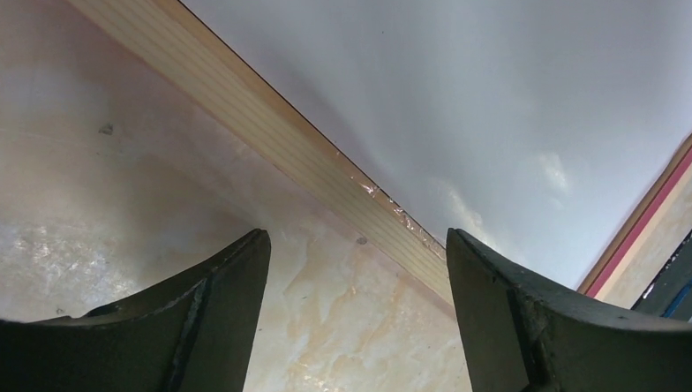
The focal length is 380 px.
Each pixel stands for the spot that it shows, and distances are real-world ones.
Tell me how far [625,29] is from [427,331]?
21.2 centimetres

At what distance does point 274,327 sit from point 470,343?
0.089 m

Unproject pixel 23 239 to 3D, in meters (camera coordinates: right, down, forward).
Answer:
(-0.099, 0.013, 0.119)

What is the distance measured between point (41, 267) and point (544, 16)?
234 mm

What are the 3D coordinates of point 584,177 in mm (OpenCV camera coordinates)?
(155, -12, 241)

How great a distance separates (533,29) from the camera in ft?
0.604

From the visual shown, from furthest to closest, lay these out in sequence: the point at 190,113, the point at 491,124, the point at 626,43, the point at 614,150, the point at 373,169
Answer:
the point at 614,150
the point at 626,43
the point at 491,124
the point at 373,169
the point at 190,113

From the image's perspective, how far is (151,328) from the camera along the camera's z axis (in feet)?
0.217

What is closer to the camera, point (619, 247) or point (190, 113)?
point (190, 113)

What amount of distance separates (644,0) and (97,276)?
1.015 ft

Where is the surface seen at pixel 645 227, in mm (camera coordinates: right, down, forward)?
(224, 23, 275)

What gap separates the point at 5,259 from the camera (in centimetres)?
11.8

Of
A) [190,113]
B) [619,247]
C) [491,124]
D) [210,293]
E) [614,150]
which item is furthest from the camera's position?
[619,247]

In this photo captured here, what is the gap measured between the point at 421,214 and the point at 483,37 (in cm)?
8.8

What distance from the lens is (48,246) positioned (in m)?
0.122

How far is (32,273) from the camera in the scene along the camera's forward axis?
123mm

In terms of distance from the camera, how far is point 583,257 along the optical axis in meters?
0.268

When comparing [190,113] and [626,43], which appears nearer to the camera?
[190,113]

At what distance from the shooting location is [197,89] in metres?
0.125

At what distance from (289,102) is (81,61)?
0.064 m

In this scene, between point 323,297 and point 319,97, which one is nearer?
point 319,97

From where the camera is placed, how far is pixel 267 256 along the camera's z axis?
5.84 inches

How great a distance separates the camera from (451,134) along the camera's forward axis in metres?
0.181
